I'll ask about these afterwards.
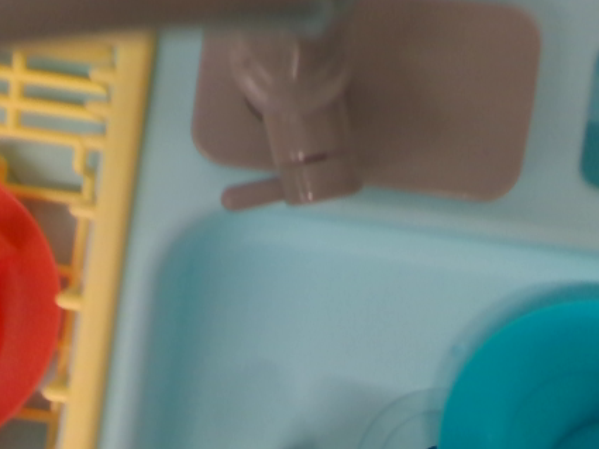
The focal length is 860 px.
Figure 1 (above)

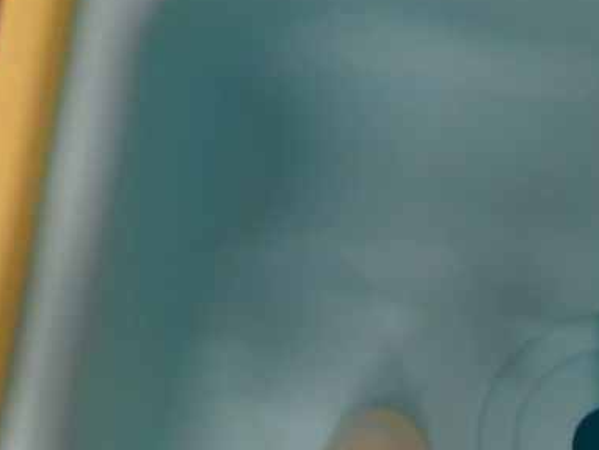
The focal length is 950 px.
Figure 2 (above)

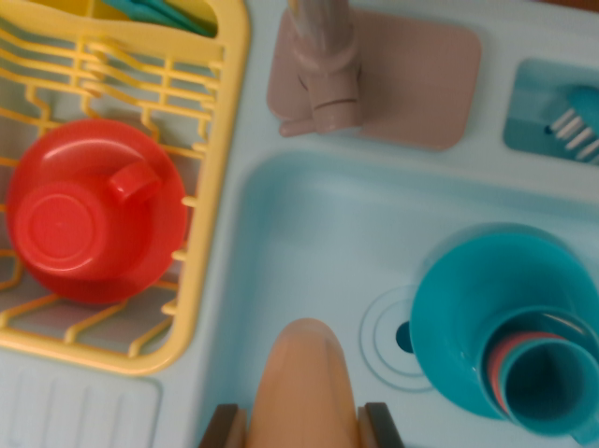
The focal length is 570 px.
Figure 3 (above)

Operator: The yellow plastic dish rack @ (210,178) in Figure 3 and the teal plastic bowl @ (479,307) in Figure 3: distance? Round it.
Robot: Roughly 16 centimeters in a straight line.
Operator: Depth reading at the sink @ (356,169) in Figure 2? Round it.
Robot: 20 centimeters or so.
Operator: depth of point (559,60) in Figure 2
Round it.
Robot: Roughly 19 centimeters.
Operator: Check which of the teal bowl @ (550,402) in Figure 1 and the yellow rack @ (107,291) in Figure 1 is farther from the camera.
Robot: The farther one is the teal bowl.
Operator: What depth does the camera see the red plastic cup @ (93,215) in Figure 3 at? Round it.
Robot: The depth is 27 centimeters.
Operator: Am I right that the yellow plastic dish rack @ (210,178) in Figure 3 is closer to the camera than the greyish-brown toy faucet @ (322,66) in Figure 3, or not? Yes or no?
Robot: no
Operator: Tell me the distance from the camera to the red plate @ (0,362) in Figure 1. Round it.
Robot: Roughly 28 centimeters.
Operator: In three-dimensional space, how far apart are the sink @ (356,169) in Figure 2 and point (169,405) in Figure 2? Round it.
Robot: Around 6 centimeters, point to point.
